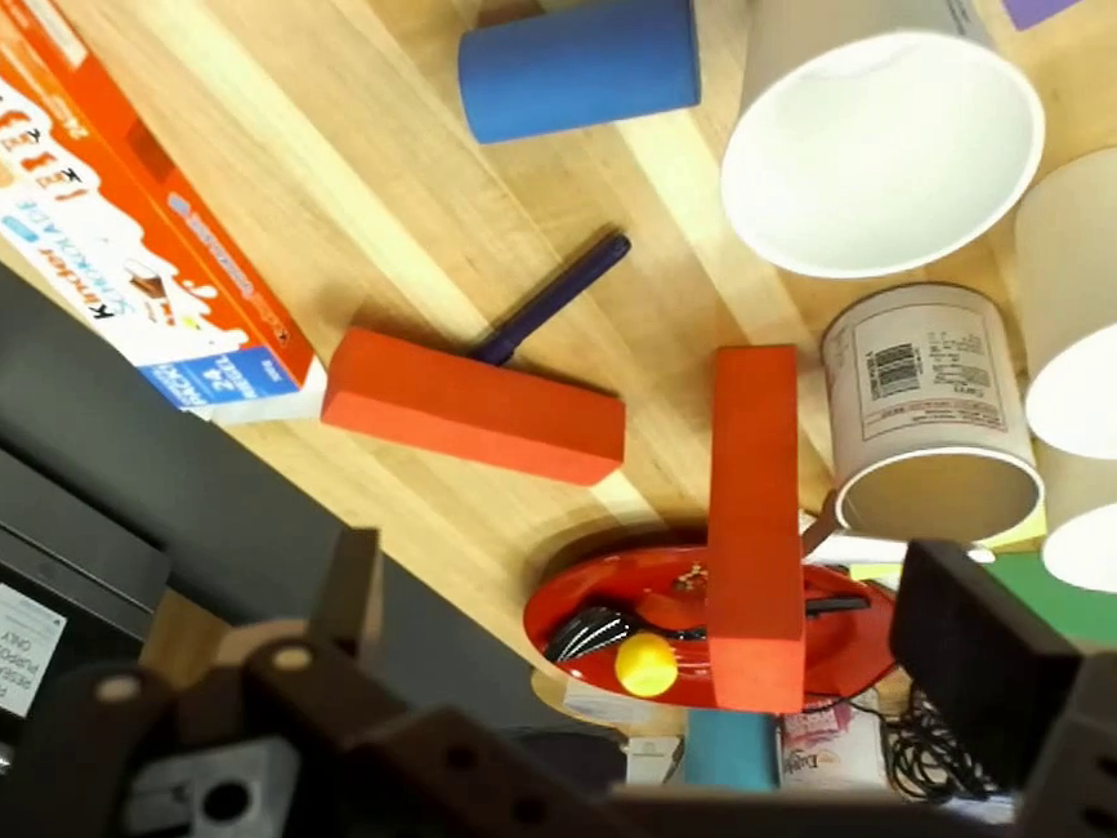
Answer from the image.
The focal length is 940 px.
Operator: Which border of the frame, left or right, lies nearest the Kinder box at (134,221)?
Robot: Left
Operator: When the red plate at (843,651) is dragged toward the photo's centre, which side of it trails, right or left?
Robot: Right
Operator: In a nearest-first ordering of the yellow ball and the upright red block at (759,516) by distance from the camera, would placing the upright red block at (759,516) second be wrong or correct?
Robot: Wrong
